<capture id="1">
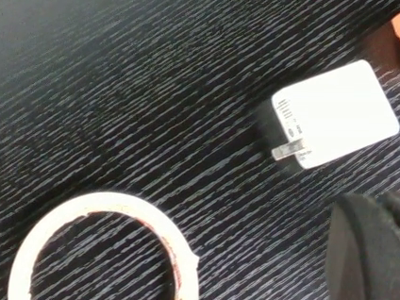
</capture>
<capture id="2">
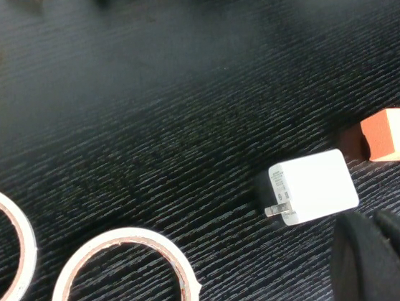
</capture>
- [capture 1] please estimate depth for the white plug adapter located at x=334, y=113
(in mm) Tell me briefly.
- In camera coordinates, the white plug adapter located at x=334, y=113 has a depth of 316 mm.
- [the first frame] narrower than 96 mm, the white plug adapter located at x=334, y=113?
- Yes.
